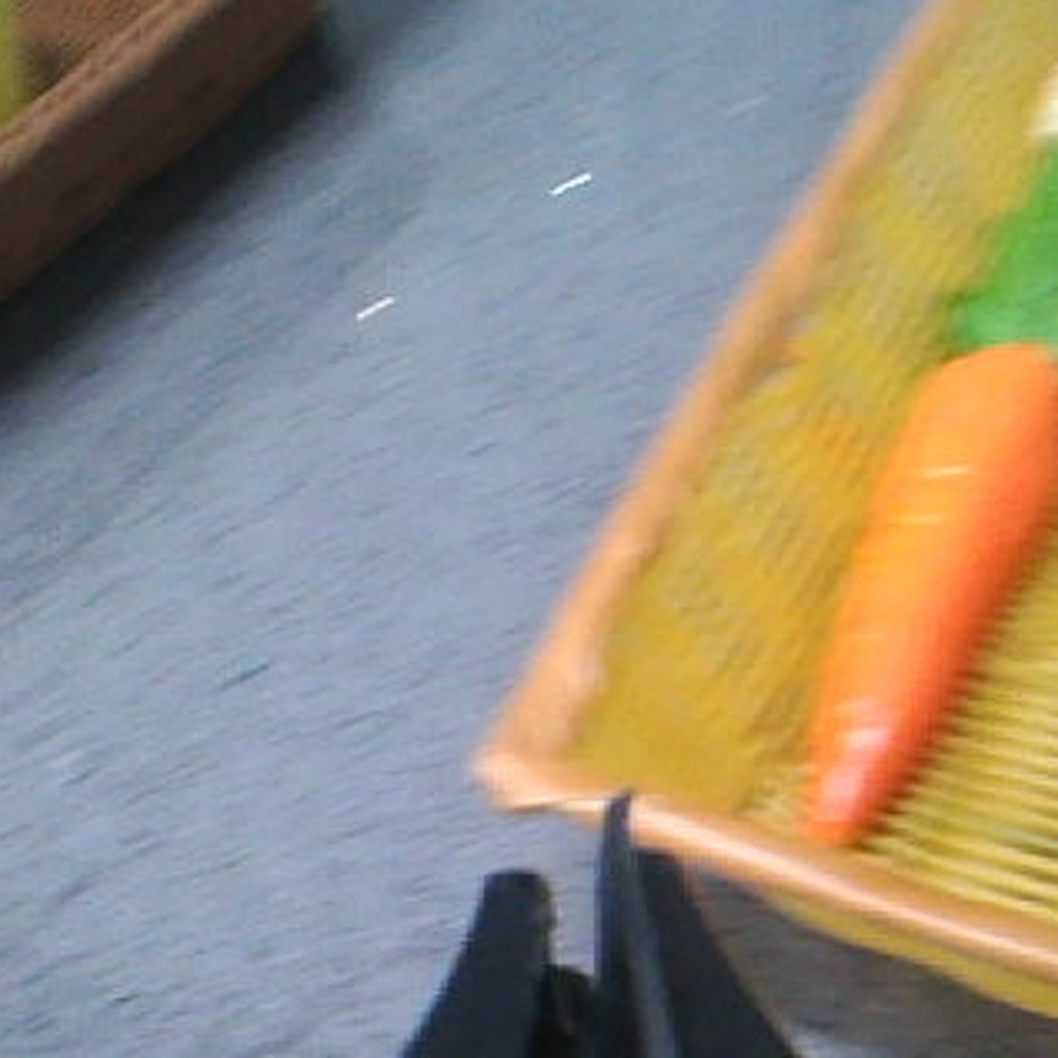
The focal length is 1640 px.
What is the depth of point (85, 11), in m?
0.639
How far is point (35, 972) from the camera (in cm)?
34.5
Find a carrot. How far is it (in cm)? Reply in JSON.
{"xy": [962, 498], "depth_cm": 36.7}
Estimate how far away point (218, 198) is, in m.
0.558
